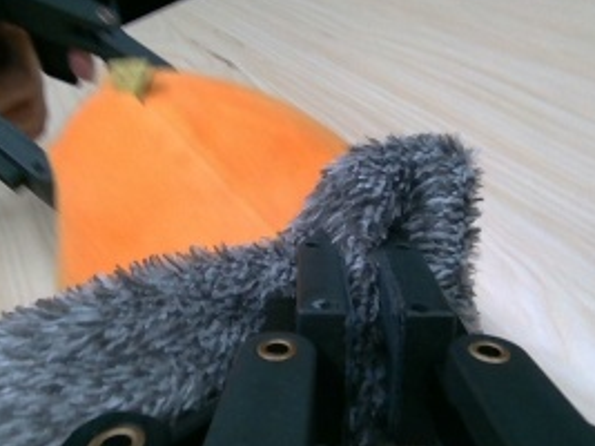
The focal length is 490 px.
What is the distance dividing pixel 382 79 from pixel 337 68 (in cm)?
4.2

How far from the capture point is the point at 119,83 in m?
0.163

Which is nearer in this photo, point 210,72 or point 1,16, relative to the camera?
point 1,16

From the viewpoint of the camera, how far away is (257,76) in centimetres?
38.8

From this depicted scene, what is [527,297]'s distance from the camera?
20.1cm

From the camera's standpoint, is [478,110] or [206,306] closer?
[206,306]

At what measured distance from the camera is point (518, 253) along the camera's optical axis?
218 mm

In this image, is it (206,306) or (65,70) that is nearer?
(206,306)

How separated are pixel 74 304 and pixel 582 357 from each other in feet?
0.579

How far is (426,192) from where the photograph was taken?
0.125 metres

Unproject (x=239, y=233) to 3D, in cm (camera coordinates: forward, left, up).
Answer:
(12.3, 1.5, -0.3)

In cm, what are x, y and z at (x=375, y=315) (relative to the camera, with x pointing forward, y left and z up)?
(9.0, -1.5, -1.7)

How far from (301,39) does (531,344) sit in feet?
1.062

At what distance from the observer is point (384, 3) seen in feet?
1.429

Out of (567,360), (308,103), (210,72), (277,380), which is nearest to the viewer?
(277,380)

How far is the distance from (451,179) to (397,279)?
55mm

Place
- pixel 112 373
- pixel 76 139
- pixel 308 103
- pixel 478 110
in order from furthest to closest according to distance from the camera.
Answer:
pixel 308 103, pixel 478 110, pixel 76 139, pixel 112 373

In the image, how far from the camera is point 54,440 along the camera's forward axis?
0.263 ft

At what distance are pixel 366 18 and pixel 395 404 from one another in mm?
404

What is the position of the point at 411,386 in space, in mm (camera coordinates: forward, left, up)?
(76, -18, -26)

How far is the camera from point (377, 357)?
8.7cm

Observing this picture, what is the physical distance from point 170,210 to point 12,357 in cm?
5.1

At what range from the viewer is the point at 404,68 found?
352 millimetres
